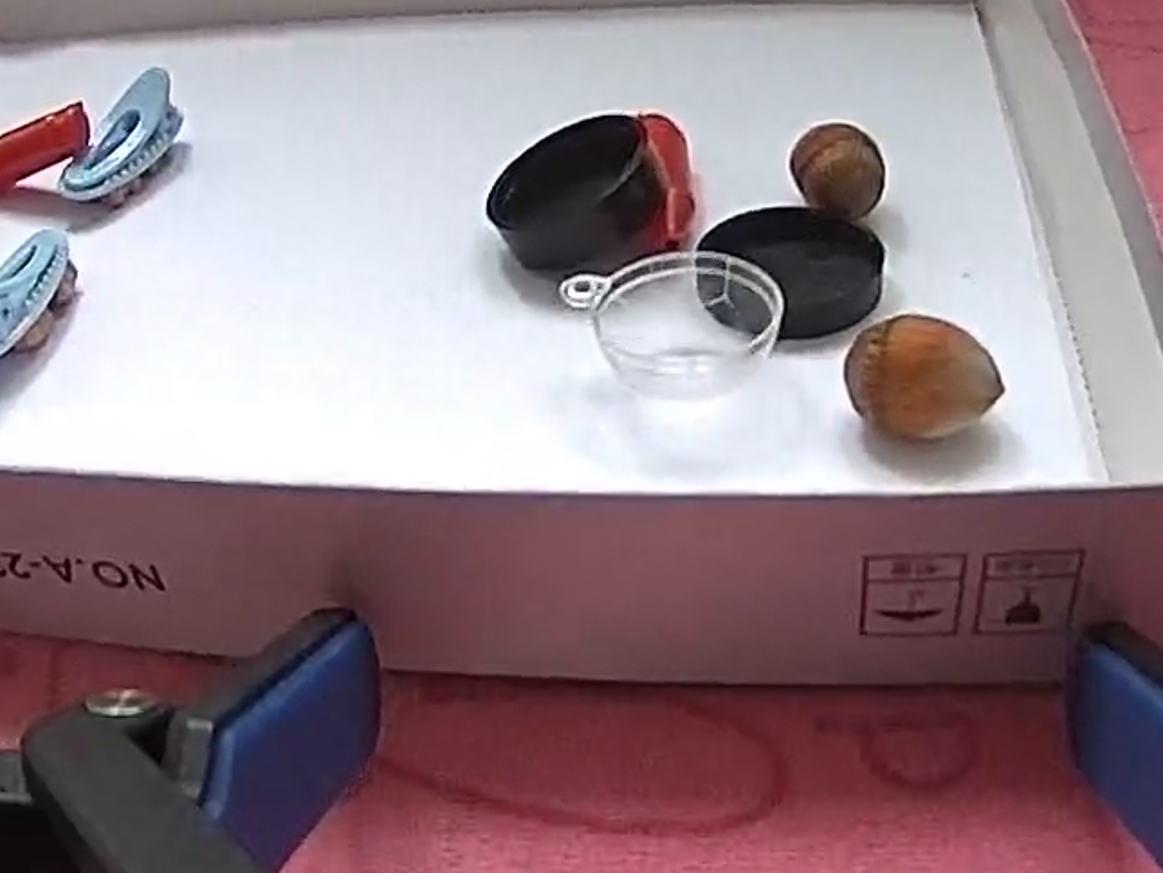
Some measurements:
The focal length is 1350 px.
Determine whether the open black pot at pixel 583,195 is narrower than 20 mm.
No.
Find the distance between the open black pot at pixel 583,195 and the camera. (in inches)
9.4 in.
